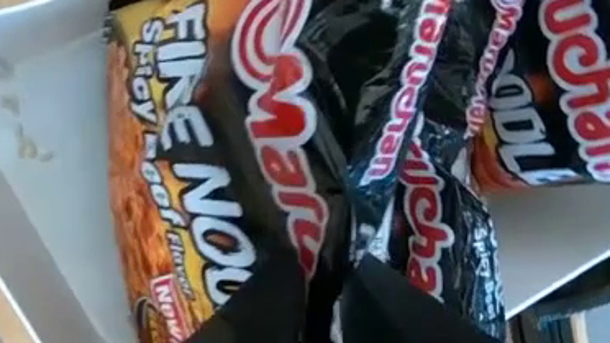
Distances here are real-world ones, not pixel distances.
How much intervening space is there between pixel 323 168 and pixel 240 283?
3.3 cm

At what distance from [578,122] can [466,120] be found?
3.0 cm

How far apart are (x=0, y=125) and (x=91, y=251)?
0.184ft

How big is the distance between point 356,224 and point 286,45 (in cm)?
3.6

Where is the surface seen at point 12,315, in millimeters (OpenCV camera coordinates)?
(-111, 55, 191)

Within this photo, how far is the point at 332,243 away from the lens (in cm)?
9.4

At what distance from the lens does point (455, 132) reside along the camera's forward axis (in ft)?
0.452

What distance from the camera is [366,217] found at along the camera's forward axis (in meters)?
0.094

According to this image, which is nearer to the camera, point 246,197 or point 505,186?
point 246,197

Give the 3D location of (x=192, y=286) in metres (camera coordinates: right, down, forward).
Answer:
(-0.026, 0.026, 0.119)

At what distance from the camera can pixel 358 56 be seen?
0.310 ft

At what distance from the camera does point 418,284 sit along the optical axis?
5.65 inches

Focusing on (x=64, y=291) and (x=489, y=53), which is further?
(x=64, y=291)

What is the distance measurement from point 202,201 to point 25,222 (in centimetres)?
11.1

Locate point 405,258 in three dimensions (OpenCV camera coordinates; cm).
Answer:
(2.7, 2.4, 14.5)

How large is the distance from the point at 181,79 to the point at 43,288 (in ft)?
0.404

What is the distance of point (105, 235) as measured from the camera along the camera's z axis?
0.197 metres

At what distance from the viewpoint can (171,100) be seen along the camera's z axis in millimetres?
119

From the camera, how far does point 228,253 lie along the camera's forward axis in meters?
0.111

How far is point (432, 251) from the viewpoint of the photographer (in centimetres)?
14.0

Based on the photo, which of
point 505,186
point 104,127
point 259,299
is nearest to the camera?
point 259,299

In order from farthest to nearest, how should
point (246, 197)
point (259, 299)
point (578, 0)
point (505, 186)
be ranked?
point (505, 186)
point (578, 0)
point (246, 197)
point (259, 299)

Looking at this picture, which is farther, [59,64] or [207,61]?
[59,64]
